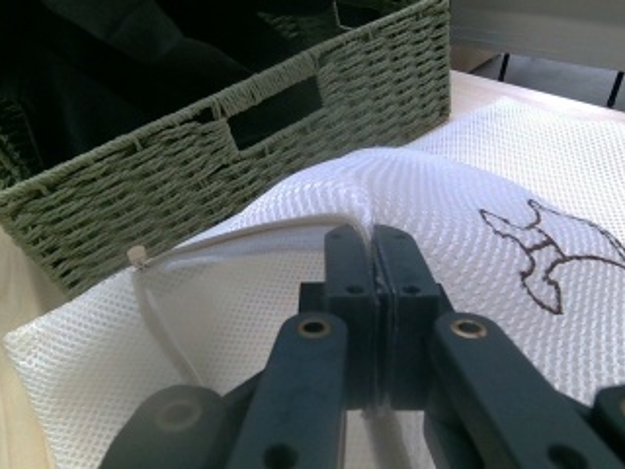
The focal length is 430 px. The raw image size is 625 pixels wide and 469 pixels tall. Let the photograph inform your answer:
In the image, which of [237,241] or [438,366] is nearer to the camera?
[438,366]

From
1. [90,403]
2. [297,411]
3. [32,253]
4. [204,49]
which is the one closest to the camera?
[297,411]

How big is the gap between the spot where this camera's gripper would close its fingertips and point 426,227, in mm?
77

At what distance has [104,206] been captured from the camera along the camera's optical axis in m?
0.27

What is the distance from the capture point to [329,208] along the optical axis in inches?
6.44

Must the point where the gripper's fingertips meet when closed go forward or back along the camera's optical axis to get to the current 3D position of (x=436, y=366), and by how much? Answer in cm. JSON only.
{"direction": "back", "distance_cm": 4.3}

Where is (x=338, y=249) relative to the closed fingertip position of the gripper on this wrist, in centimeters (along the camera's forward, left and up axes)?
(-1.4, 0.7, 0.3)

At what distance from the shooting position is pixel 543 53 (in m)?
1.36

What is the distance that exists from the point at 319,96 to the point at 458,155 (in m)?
0.13

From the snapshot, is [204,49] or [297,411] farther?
[204,49]

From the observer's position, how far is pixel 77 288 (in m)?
0.28

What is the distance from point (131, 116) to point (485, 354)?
36.0 centimetres

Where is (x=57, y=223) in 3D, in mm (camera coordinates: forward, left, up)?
(261, 154, 6)

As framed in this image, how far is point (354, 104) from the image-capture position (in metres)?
0.35

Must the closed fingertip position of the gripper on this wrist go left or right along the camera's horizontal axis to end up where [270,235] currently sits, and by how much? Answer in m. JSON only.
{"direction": "left", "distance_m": 0.029}

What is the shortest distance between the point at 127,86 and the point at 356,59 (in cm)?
18.9

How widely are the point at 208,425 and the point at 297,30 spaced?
566 millimetres

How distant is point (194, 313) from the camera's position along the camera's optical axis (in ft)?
0.57

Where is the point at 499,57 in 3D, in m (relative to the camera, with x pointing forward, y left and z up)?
(1.648, -0.741, 0.701)

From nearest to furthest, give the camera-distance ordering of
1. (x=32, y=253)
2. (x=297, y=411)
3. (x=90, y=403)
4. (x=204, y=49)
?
1. (x=297, y=411)
2. (x=90, y=403)
3. (x=32, y=253)
4. (x=204, y=49)

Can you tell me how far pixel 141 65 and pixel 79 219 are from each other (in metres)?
0.14

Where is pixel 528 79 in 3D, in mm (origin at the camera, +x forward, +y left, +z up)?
(1548, -807, 580)

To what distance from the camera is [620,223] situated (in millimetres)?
273

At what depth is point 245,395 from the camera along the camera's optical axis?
6.4 cm

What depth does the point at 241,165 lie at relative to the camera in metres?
0.31

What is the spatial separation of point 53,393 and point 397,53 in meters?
0.33
